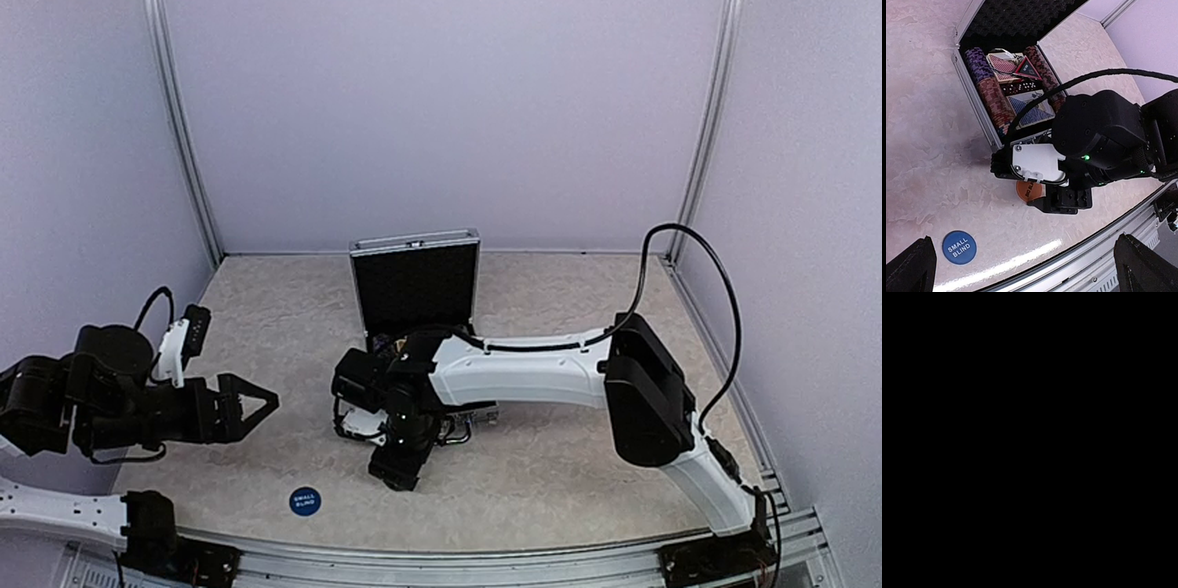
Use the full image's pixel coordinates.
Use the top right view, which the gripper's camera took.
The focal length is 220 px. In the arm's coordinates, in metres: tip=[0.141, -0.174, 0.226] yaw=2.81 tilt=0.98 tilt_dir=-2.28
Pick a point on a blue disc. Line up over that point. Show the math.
Blue disc: at (959, 247)
Spot straight below the gripper: (946, 239)
Offset right in the picture ≈ 0.019 m
Offset up in the picture ≈ -0.010 m
Picture right, in the arm's axes = (cos(yaw), sin(yaw)) = (cos(2.81), sin(2.81)) = (-0.946, 0.326)
Picture up, in the arm's axes = (-sin(yaw), cos(yaw)) = (-0.326, -0.946)
Move = offset right × picture right + offset up × picture up = 0.019 × (-0.946, 0.326) + (-0.010) × (-0.326, -0.946) = (-0.015, 0.016) m
New position = tip + move = (0.141, -0.174) + (-0.015, 0.016) = (0.126, -0.158) m
Length of the move = √((-0.015)² + 0.016²) = 0.022 m
Lined up before the move (within 0.02 m)? 0.022 ≥ 0.02, so no
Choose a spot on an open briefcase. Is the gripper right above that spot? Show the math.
Open briefcase: at (978, 112)
Spot straight below the gripper: (946, 239)
Offset right in the picture ≈ 0.033 m
Offset up in the picture ≈ 0.205 m
Picture right, in the arm's axes = (cos(yaw), sin(yaw)) = (cos(2.81), sin(2.81)) = (-0.946, 0.326)
Picture up, in the arm's axes = (-sin(yaw), cos(yaw)) = (-0.326, -0.946)
Move = offset right × picture right + offset up × picture up = 0.033 × (-0.946, 0.326) + 0.205 × (-0.326, -0.946) = (-0.098, -0.183) m
New position = tip + move = (0.141, -0.174) + (-0.098, -0.183) = (0.043, -0.357) m
Length of the move = √((-0.098)² + (-0.183)²) = 0.208 m
Lined up (within 0.02 m)? 0.208 ≥ 0.02, so no
